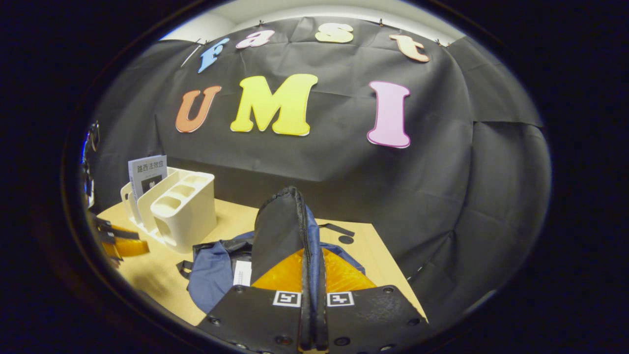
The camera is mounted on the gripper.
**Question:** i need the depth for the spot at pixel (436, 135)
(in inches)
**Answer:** 17.6 inches

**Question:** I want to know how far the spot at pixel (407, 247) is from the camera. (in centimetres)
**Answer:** 60.5 centimetres

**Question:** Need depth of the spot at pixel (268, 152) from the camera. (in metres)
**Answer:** 0.585 metres

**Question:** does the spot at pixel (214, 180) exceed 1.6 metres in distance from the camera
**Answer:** No

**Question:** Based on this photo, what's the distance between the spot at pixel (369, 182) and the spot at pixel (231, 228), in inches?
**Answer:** 20.6 inches

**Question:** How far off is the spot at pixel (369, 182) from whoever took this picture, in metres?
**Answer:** 0.562 metres

